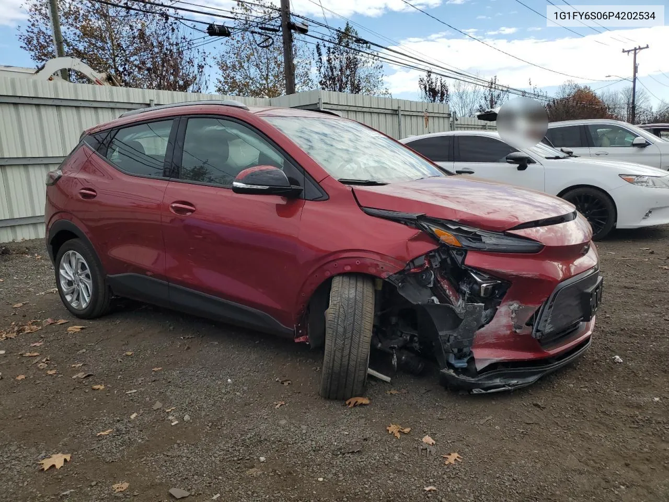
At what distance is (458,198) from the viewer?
2.93 meters

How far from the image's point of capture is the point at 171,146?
3842 mm

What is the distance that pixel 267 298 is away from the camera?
3205 mm

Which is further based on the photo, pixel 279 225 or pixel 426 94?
pixel 426 94

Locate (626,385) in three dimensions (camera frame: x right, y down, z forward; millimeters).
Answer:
(1740, 798, 2992)

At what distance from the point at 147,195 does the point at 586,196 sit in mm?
6166

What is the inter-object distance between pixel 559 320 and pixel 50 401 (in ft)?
10.2

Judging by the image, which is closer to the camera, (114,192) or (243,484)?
(243,484)

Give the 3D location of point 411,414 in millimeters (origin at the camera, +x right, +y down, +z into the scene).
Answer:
(423, 905, 2777)

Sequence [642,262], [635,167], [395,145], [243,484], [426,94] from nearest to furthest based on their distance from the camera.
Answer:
[243,484] < [395,145] < [642,262] < [635,167] < [426,94]

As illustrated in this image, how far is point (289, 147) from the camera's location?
10.6ft

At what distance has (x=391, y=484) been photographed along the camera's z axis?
223 centimetres

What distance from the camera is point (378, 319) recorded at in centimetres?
299

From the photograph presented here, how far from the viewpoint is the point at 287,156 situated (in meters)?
3.22

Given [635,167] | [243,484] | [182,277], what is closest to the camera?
[243,484]

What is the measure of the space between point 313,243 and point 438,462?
1335 mm

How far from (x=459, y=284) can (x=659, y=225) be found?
6.63m

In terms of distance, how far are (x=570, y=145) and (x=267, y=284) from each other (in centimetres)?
876

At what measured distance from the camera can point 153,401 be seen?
10.1 ft

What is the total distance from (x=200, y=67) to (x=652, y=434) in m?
26.4

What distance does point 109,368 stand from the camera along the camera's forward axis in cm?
359

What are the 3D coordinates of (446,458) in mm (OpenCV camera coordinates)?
(530, 986, 2387)

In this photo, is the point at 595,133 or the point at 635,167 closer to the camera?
the point at 635,167
